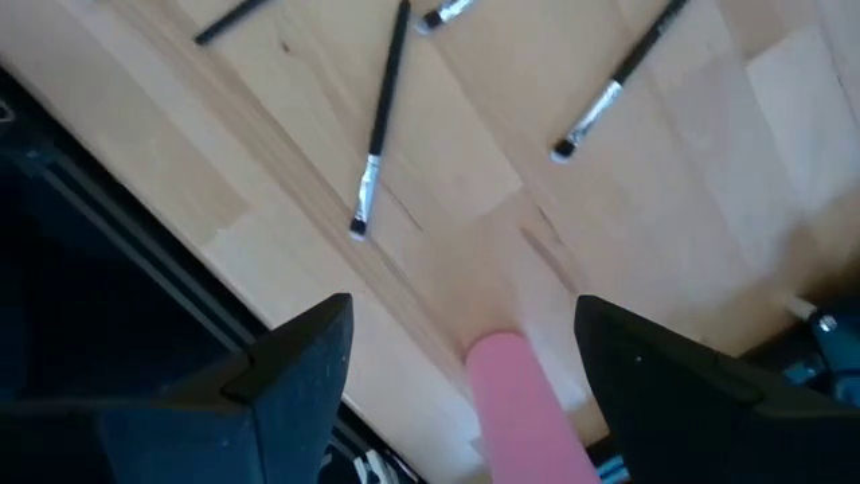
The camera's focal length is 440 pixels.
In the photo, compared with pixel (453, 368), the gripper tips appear higher.
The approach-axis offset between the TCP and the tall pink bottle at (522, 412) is 89 millimeters.
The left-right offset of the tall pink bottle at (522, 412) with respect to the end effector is 39 millimeters right.
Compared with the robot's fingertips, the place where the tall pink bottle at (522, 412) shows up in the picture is lower.
